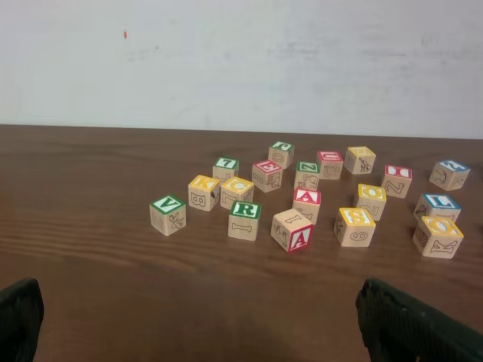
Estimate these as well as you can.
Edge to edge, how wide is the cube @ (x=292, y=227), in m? 0.046
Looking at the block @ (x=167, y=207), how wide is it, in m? 0.043
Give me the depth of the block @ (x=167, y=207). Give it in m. 0.361
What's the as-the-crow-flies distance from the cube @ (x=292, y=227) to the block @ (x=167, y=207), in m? 0.133
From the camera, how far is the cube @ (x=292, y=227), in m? 0.329
